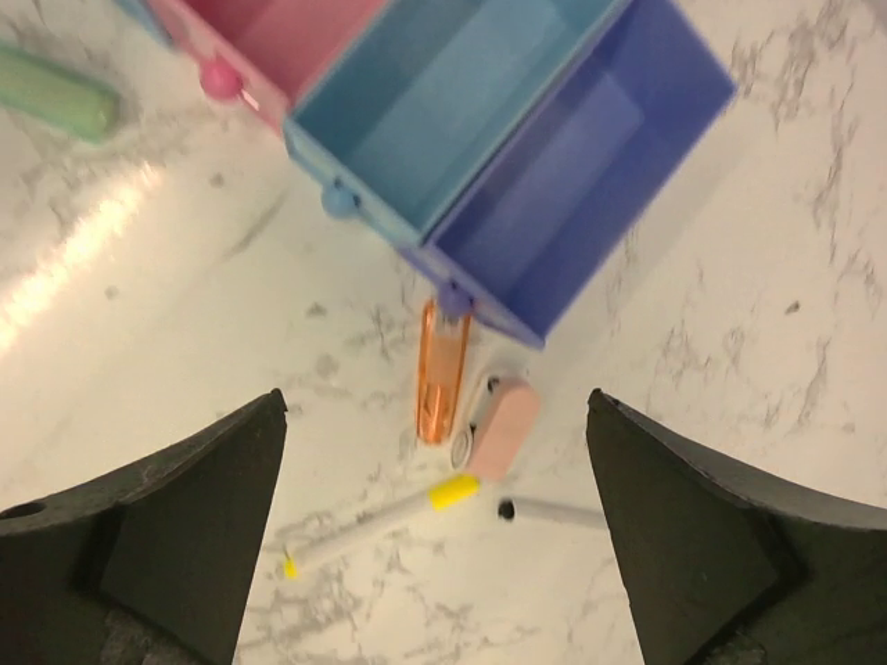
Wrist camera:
After going 8.5 cm forward, am I still short of the pink bin at (264,51)? (Y/N) -> Y
With 29 cm more along my pointing direction, would I still be short of the dark blue bin at (541,218)? (Y/N) -> N
Sideways adjustment for the dark blue bin at (541,218)? -> right 6.2 cm
How far does the pink bin at (264,51) sit to either side of the jaws? -> left 8.7 cm
